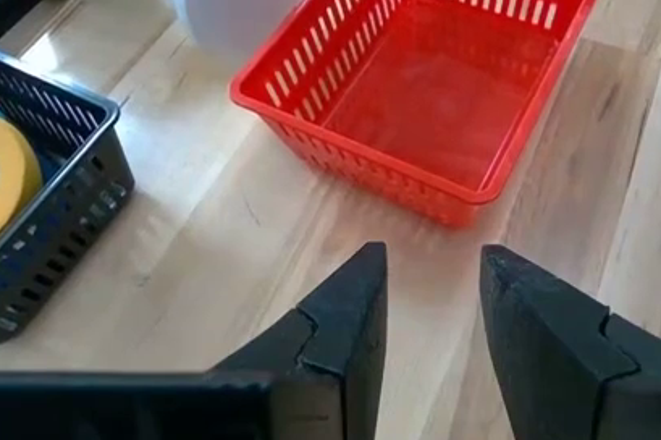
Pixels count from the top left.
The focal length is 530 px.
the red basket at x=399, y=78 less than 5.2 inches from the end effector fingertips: nope
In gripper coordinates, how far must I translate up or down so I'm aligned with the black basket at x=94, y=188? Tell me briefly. Move the gripper 0.9 inches down.
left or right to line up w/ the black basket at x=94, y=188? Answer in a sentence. Horizontally, the black basket at x=94, y=188 is offset from the gripper to the left.
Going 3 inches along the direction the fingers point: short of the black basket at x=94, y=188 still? yep
